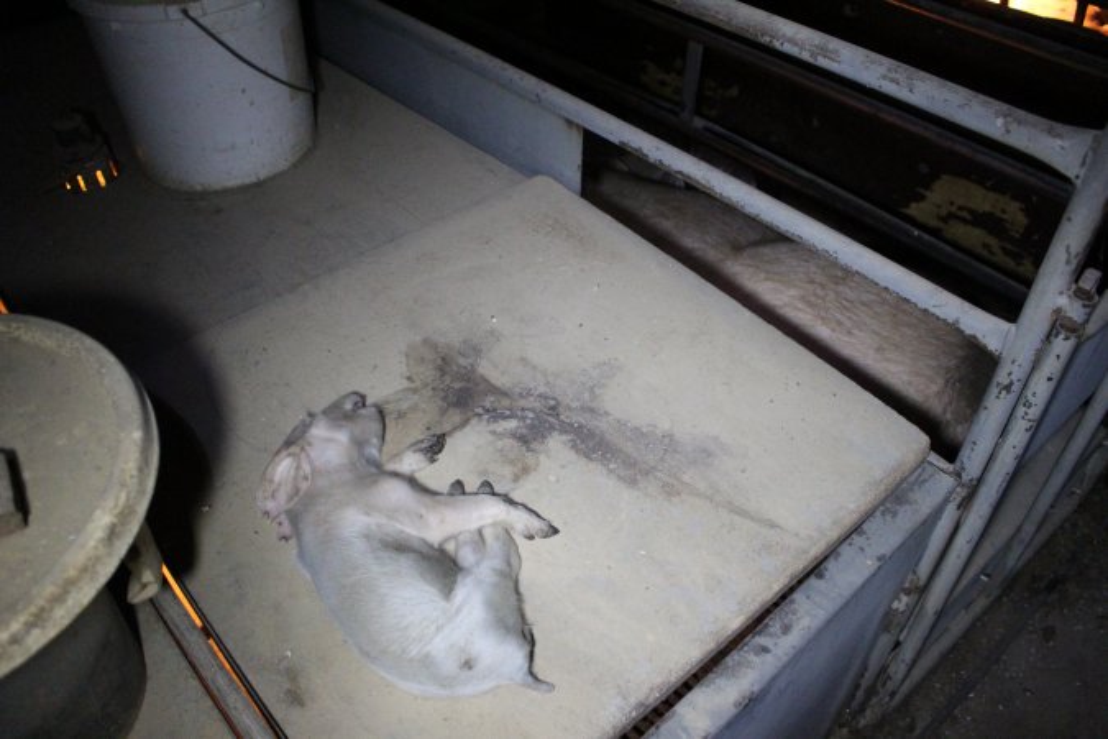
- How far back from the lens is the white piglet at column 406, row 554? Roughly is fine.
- 91 centimetres
